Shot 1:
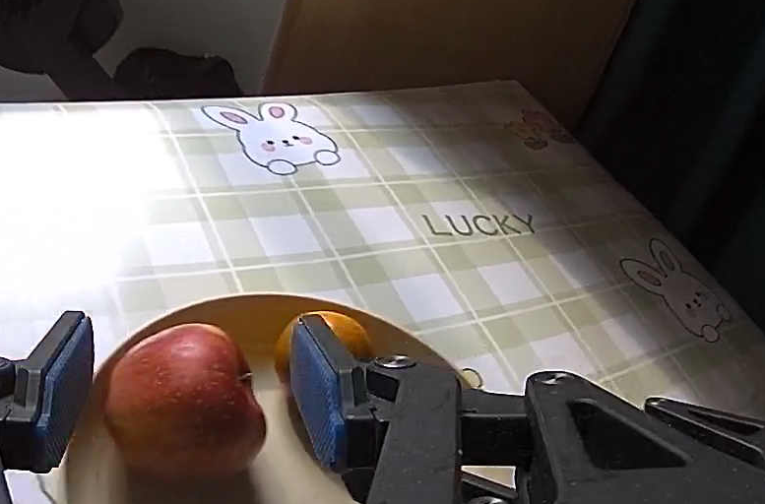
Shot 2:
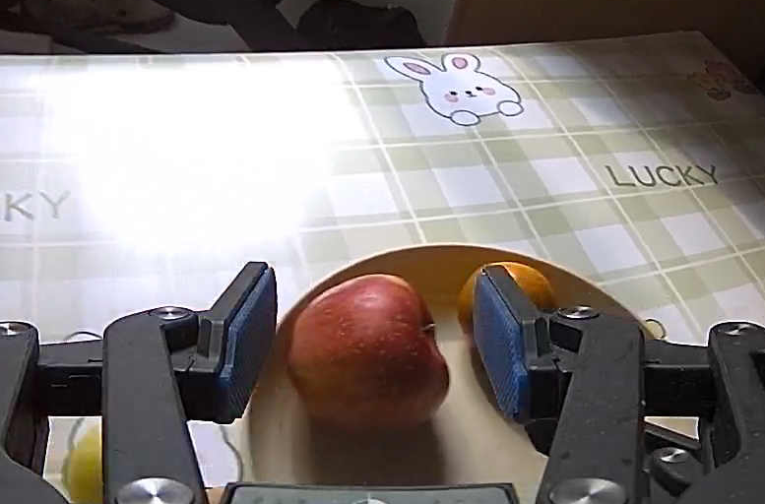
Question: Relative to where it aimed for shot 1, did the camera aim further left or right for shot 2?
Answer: left

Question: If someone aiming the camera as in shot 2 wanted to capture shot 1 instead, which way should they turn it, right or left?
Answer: right

